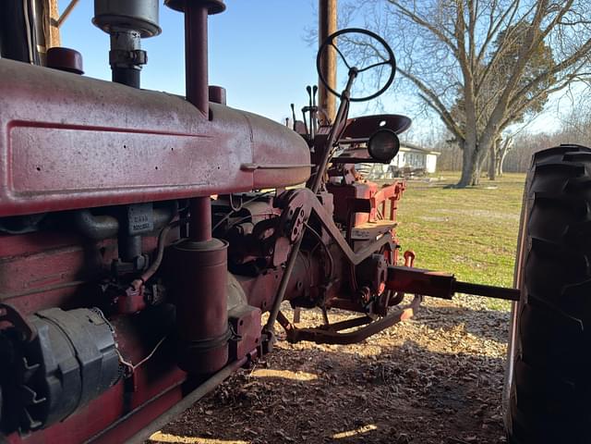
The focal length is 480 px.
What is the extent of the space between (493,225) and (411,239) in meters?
2.93

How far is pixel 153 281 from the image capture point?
1247mm

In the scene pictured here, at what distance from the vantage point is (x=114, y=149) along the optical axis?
37.5 inches

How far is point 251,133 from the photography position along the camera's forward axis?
1.35 metres

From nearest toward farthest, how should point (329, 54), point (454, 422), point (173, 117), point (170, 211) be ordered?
1. point (173, 117)
2. point (170, 211)
3. point (454, 422)
4. point (329, 54)

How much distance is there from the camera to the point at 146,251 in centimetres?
130

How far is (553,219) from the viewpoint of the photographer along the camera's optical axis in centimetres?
174

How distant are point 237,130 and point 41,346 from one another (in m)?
0.70

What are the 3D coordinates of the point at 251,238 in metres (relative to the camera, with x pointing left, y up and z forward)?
(0.14, -0.05, 1.58)

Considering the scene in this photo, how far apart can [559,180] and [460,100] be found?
23.1 metres

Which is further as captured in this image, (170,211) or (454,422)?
(454,422)

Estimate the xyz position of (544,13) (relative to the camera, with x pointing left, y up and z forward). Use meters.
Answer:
(-8.79, 7.36, 16.95)

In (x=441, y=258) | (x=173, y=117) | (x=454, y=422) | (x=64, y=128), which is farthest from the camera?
(x=441, y=258)

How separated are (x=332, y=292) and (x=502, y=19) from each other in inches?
799

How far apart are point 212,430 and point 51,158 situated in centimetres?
180

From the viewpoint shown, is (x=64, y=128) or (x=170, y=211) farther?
(x=170, y=211)

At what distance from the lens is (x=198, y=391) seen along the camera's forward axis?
4.25 feet

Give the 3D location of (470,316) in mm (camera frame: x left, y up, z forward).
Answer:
(-1393, -753, 3818)

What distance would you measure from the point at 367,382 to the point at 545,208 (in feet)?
4.70

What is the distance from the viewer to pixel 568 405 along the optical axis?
5.08ft

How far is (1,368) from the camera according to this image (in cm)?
86

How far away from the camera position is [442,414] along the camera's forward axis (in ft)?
7.86
